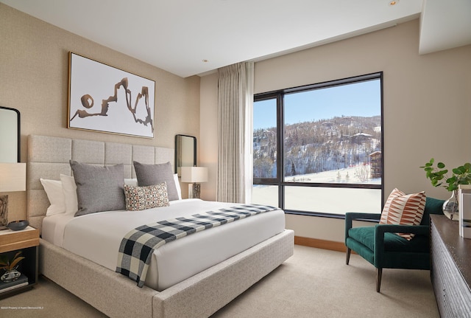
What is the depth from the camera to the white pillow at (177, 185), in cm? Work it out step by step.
Edges: (175, 173), (181, 199)
Physical size across the line of sight: about 39.5 cm
Size in the image = sqrt((181 - 175)^2 + (199 - 173)^2) = 27 px
Focal length: about 260 px
Distance = focal length * physical size / size in the image = 260 * 39.5 / 27 = 380.4 cm
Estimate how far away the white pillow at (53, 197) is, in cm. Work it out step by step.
Edges: (49, 179), (56, 214)
Physical size across the line of sight: about 37.6 cm
Size in the image = sqrt((56 - 49)^2 + (214 - 179)^2) = 36 px
Distance = focal length * physical size / size in the image = 260 * 37.6 / 36 = 271.6 cm
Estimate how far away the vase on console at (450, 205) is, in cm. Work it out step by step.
Edges: (453, 190), (453, 220)
Physical size across the line of sight: about 24.2 cm
Size in the image = 220 - 190 = 30 px
Distance = focal length * physical size / size in the image = 260 * 24.2 / 30 = 209.7 cm
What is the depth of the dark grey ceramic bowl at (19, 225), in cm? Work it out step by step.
Edges: (6, 226), (28, 224)
Physical size across the line of sight: about 19.9 cm
Size in the image = sqrt((28 - 6)^2 + (226 - 224)^2) = 22 px
Distance = focal length * physical size / size in the image = 260 * 19.9 / 22 = 235.2 cm
